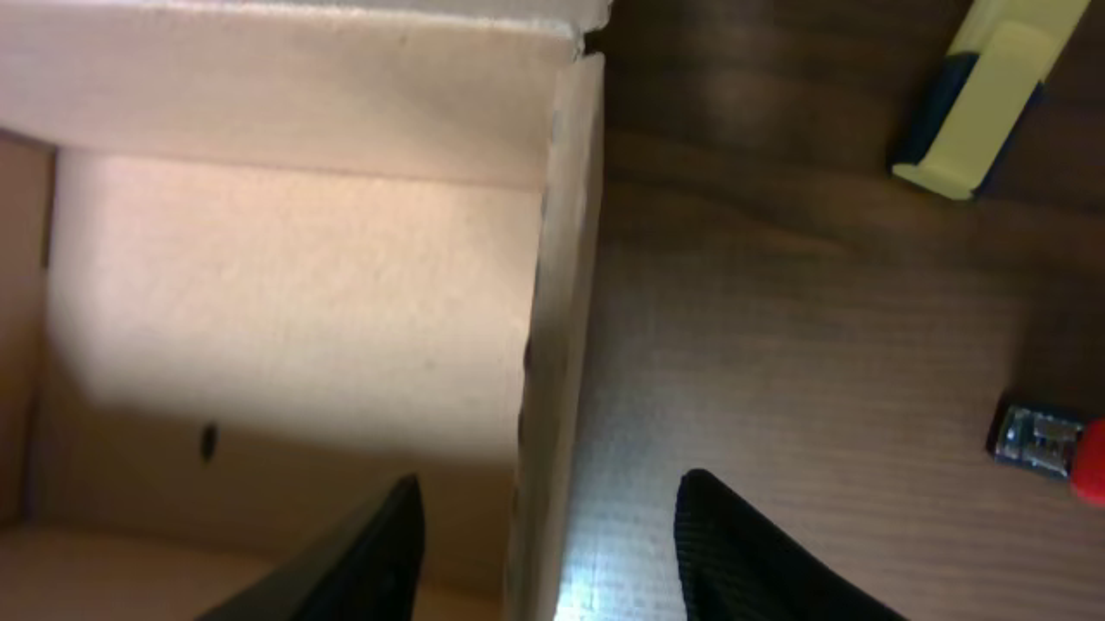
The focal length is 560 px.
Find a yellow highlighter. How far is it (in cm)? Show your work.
Pixel: (1014, 33)
Edge pixels: (945, 62), (1025, 106)
Size in pixels = sqrt((1025 - 945)^2 + (106 - 62)^2) = 91 px
Actual size: about 2.3 cm
Distance from the camera = focal length * actual size / size in pixels = 560 * 2.3 / 91 = 14.2 cm
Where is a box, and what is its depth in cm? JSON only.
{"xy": [301, 171], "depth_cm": 18.0}
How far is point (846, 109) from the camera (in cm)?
16.4
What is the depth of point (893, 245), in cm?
16.4
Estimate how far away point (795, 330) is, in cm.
16.7
